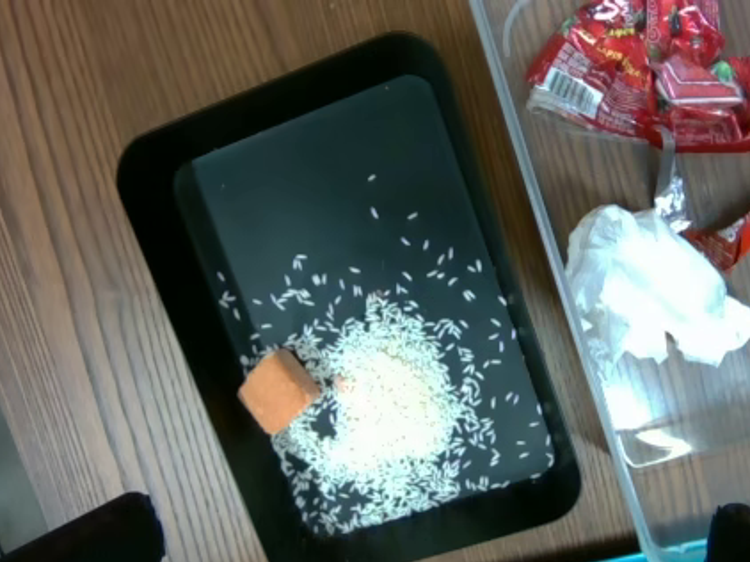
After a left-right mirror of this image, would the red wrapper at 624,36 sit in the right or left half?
left
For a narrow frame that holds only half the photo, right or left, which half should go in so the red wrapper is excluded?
left
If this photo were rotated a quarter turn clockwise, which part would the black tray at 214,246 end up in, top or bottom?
top
